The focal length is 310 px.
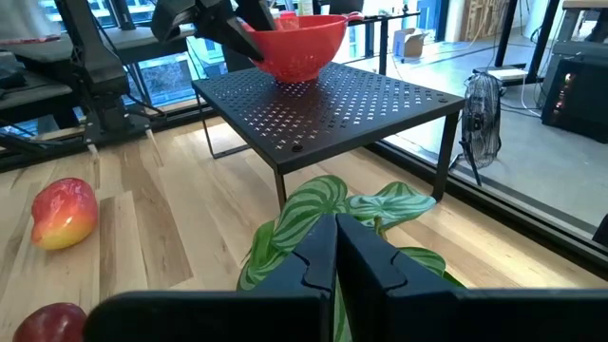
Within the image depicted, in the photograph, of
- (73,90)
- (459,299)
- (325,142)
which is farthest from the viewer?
(73,90)

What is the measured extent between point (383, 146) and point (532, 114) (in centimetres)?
271.0

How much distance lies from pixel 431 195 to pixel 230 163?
1.048 ft

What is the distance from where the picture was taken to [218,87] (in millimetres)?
423

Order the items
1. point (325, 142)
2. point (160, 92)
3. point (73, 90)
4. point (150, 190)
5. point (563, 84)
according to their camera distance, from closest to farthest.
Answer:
point (325, 142) < point (150, 190) < point (73, 90) < point (563, 84) < point (160, 92)

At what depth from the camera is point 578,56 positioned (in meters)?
2.148

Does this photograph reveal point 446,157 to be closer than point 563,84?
Yes

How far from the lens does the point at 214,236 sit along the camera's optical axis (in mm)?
369

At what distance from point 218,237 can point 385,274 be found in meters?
0.334

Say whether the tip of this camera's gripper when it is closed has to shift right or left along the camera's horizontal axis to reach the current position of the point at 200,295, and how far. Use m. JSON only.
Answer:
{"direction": "left", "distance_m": 0.023}

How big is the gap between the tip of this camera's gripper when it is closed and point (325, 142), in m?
0.153

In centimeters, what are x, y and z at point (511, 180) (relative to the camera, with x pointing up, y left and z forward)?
(-5.0, -118.0, 178.8)

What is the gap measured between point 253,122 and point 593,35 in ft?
9.773

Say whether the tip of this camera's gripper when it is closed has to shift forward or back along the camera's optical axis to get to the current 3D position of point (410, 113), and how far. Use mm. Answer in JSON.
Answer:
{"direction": "forward", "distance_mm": 184}

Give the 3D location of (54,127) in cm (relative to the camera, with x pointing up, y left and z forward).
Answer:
(12.0, 70.4, 83.8)

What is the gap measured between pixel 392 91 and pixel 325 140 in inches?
5.42

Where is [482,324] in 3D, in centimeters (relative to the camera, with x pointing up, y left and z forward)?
(-1.8, -2.0, 3.6)

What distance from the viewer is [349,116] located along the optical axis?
30.0cm

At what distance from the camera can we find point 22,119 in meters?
0.775

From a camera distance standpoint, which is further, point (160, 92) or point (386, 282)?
point (160, 92)

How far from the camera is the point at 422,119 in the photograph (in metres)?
0.295

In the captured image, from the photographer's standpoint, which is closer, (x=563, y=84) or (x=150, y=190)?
(x=150, y=190)

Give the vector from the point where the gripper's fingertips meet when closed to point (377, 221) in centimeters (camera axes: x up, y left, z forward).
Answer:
(-0.8, -2.5, 5.1)

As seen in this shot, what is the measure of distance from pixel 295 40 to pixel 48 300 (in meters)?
0.377

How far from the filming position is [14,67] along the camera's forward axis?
91.2cm

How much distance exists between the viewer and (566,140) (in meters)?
2.124

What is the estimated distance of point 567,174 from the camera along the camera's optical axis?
1.789 metres
